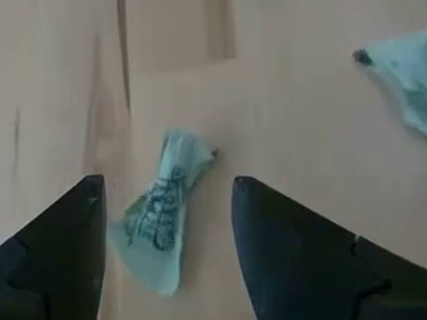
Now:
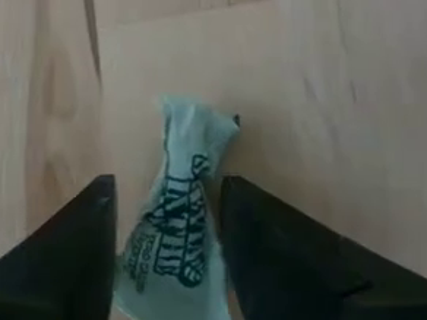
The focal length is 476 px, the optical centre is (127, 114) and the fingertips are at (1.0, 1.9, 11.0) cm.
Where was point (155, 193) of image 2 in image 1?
[152, 185]
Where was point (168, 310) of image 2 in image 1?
[142, 261]
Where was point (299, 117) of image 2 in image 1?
[252, 138]
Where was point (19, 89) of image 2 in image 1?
[82, 118]
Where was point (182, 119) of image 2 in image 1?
[175, 140]
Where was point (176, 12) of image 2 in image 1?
[179, 67]
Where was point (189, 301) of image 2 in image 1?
[157, 259]
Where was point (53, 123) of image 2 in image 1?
[101, 140]
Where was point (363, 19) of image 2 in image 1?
[295, 70]
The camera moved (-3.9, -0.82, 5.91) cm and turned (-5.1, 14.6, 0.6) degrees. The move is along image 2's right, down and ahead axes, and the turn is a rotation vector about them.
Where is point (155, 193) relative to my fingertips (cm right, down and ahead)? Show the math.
Match in image 1: (152, 185)
Lens distortion: small
Corrected for the turn = (152, 185) rotated by (5.1, -14.6, -0.6) degrees = (30, 143)
Shift in x = 30 - 155 = -125 px
Pixels from centre = 30 - 127 = -97 px
Depth = (focal length * move right - pixels from centre * move ahead) / shift = (476 * (-3.9) - (-97) * 5.91) / (-125) = (-1856.4 - (-573.27)) / (-125) = -1283.13 / (-125) = 10.3 cm
Right of the camera = (x - centre x) * depth / focal length = (155 - 127) * 10.3 / 476 = 0.6 cm
Down from the camera = (y - centre y) * depth / focal length = (193 - 114) * 10.3 / 476 = 1.7 cm
Offset = (right, down, depth) - fingertips = (0.6, 1.7, 10.3) - (1.0, 1.9, 11.0) = (-0.4, -0.2, -0.7) cm
Between the fingers? yes
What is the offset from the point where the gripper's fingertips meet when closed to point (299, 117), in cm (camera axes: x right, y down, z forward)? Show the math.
Match in image 1: (252, 138)
Lens distortion: small
Corrected for the turn = (252, 138) rotated by (5.1, -14.6, -0.6) degrees = (128, 95)
Shift in x = 128 - 299 = -171 px
Pixels from centre = 128 - 127 = 1 px
Depth = (focal length * move right - pixels from centre * move ahead) / shift = (476 * (-3.9) - 1 * 5.91) / (-171) = (-1856.4 - 5.91) / (-171) = -1862.31 / (-171) = 10.9 cm
Right of the camera = (x - centre x) * depth / focal length = (299 - 127) * 10.9 / 476 = 3.9 cm
Down from the camera = (y - centre y) * depth / focal length = (117 - 114) * 10.9 / 476 = 0.1 cm
Offset = (right, down, depth) - fingertips = (3.9, 0.1, 10.9) - (1.0, 1.9, 11.0) = (2.9, -1.8, -0.1) cm
Between the fingers? maybe
